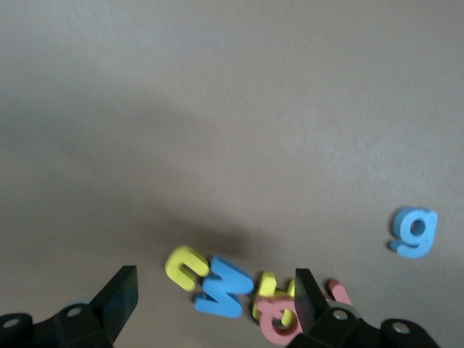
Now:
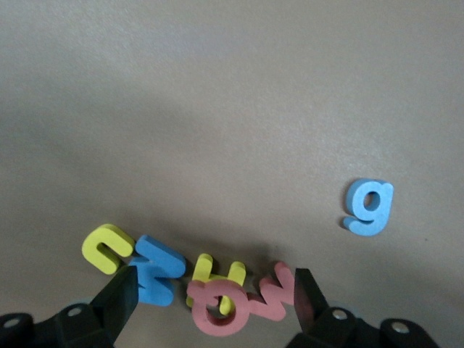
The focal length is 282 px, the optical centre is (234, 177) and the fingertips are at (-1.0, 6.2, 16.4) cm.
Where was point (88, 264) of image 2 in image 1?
[172, 283]
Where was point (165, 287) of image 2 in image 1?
[235, 301]
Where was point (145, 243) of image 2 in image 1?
[218, 263]
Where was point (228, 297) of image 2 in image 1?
[289, 311]
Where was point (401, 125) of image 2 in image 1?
[444, 159]
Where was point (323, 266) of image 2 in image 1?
[371, 283]
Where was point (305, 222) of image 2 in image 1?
[356, 245]
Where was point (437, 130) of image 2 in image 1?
out of view
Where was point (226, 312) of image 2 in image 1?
[287, 323]
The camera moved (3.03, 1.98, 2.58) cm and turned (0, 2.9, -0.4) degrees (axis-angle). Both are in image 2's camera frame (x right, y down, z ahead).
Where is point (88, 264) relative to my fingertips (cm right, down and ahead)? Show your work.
Same point in image 1: (172, 283)
Lens distortion: small
Without the rotation = (172, 283) rotated by (0, -2.9, 0.4) degrees = (156, 284)
Disparity in x = 156 - 88 = 68 px
Pixels from centre = 156 - 234 = -78 px
Depth = (focal length * move right - pixels from centre * move ahead) / disparity = (282 * 3.03 - (-78) * 2.58) / 68 = (854.46 - (-201.24)) / 68 = 1055.7 / 68 = 15.5 cm
Right of the camera = (x - centre x) * depth / focal length = (88 - 234) * 15.5 / 282 = -8.0 cm
Down from the camera = (y - centre y) * depth / focal length = (264 - 177) * 15.5 / 282 = 4.8 cm
Offset = (right, down, depth) - fingertips = (-8.0, 4.8, 15.5) - (-1.0, 6.2, 16.4) = (-7.0, -1.4, -0.9) cm
Between the fingers? no
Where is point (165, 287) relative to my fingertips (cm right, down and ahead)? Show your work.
Same point in image 1: (235, 301)
Lens distortion: small
Without the rotation = (235, 301) rotated by (0, -2.9, 0.4) degrees = (220, 301)
Disparity in x = 220 - 165 = 55 px
Pixels from centre = 220 - 234 = -14 px
Depth = (focal length * move right - pixels from centre * move ahead) / disparity = (282 * 3.03 - (-14) * 2.58) / 55 = (854.46 - (-36.12)) / 55 = 890.58 / 55 = 16.2 cm
Right of the camera = (x - centre x) * depth / focal length = (165 - 234) * 16.2 / 282 = -4.0 cm
Down from the camera = (y - centre y) * depth / focal length = (287 - 177) * 16.2 / 282 = 6.3 cm
Offset = (right, down, depth) - fingertips = (-4.0, 6.3, 16.2) - (-1.0, 6.2, 16.4) = (-3.0, 0.1, -0.2) cm
Between the fingers? maybe
